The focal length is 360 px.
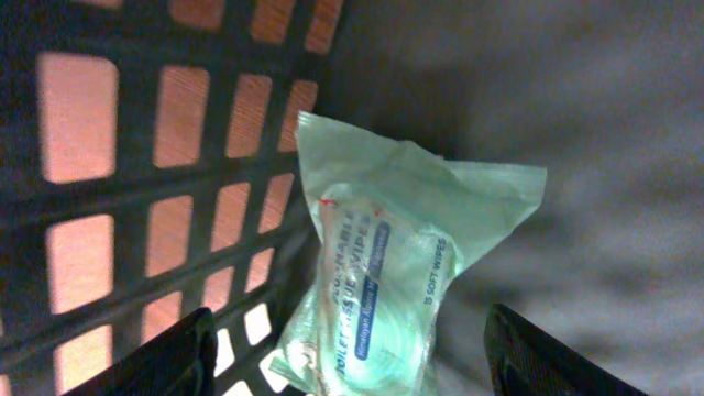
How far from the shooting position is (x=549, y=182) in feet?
0.388

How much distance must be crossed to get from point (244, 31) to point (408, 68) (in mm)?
58

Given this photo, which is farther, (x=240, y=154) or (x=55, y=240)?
(x=240, y=154)

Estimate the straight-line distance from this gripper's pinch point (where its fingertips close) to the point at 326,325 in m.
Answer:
0.039

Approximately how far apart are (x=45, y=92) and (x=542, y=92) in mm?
129

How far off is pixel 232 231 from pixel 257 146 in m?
0.034

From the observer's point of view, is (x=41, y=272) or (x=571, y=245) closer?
(x=41, y=272)

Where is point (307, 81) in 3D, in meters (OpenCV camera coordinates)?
(-0.016, -0.042, 0.127)

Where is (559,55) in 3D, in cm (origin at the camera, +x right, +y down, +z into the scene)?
(6.3, -4.4, 10.9)

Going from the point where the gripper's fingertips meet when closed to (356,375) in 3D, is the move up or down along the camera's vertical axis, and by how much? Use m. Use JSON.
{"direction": "down", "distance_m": 0.029}

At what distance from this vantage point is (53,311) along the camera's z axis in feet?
0.294

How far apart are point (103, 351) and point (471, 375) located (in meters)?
0.136

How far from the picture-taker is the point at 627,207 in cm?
11.2

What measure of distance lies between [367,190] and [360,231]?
1.3 centimetres

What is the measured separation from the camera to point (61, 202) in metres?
0.080

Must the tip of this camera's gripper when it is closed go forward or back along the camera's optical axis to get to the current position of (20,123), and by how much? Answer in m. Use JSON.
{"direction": "back", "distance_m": 0.028}

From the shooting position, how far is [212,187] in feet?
0.376

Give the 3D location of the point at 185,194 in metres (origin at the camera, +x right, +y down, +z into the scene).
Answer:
(-0.050, -0.002, 0.107)

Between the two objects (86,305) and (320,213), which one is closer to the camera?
(86,305)

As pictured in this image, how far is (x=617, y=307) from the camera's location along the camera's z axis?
0.392 ft

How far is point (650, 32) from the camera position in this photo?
99 mm

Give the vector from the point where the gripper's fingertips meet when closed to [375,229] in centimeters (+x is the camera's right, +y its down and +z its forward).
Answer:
(0.8, -2.5, 1.7)

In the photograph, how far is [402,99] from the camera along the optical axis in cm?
13.1

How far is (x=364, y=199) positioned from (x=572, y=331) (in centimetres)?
9.0

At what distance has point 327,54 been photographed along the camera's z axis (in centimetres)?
12.8
